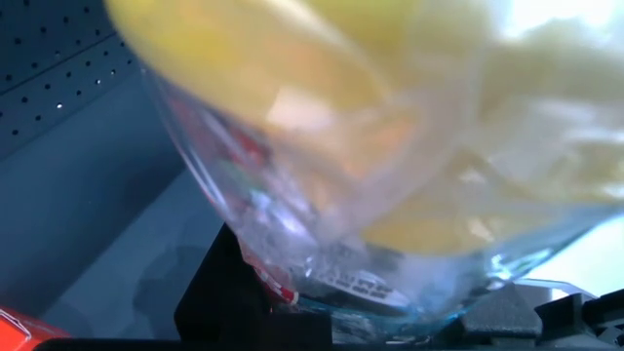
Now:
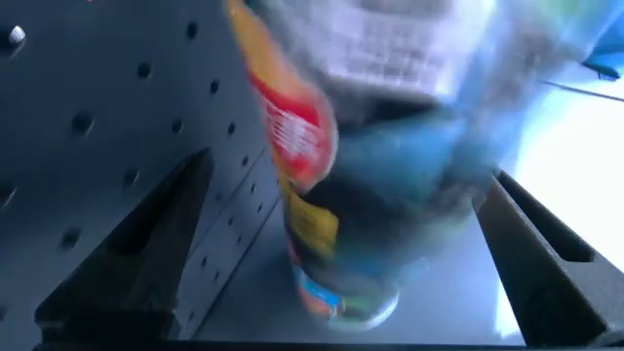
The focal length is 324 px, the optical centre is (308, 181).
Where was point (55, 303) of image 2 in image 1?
on the gripper
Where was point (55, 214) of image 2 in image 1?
out of view
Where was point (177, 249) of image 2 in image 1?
on the gripper
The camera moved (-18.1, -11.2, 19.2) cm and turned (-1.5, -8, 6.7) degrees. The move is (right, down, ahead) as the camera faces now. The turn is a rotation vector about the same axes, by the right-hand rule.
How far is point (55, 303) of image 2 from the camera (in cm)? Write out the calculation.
In image 1: it moves with the camera, so can't triangulate
Estimated depth: about 6.4 cm
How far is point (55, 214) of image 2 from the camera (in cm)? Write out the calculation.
In image 1: out of view, so can't triangulate
Estimated depth: about 8.6 cm
